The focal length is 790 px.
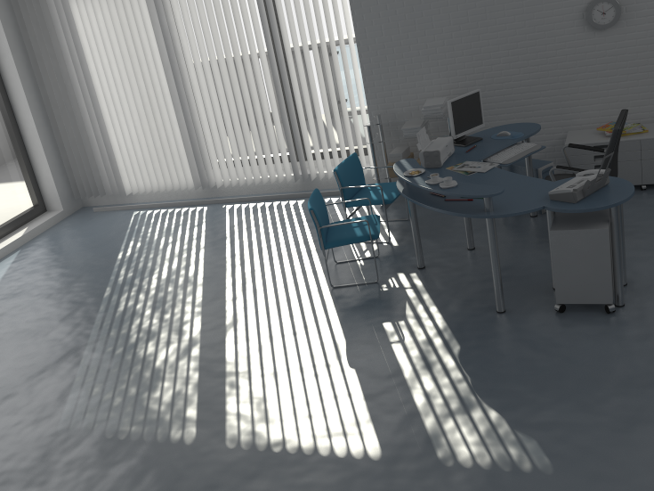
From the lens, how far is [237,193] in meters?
9.33

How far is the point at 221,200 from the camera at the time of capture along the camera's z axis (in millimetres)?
9168

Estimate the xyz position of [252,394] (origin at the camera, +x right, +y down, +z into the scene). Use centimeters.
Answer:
(-49, 98, 516)

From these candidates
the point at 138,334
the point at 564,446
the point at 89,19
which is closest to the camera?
the point at 564,446

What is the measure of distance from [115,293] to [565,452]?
4.50 meters

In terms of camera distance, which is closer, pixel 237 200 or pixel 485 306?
pixel 485 306

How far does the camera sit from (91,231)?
9149mm

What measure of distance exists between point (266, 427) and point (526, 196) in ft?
7.61

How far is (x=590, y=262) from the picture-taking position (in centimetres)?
519

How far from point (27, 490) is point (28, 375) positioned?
1.56 meters

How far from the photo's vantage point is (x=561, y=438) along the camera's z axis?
4.21 m

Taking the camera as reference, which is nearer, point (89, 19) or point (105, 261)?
point (105, 261)

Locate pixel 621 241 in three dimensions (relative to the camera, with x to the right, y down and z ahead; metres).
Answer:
(1.99, -0.02, 5.47)

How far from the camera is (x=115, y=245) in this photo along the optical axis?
850 centimetres

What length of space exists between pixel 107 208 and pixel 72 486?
18.6 ft

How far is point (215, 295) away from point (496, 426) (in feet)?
10.1

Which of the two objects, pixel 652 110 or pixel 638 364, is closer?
pixel 638 364

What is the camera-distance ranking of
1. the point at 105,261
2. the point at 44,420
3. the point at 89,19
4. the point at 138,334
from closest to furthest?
the point at 44,420, the point at 138,334, the point at 105,261, the point at 89,19

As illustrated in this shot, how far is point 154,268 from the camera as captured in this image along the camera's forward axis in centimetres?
762

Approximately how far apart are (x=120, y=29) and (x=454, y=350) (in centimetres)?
576

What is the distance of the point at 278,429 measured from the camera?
4.74 m

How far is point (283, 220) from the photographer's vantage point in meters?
8.21

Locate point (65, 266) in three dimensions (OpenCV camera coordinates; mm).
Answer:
(-2755, 225, 8170)
